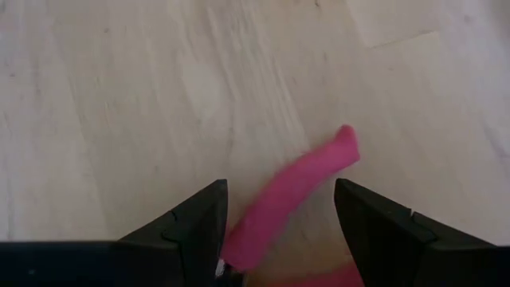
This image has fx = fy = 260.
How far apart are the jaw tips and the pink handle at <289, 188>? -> 0.4 centimetres
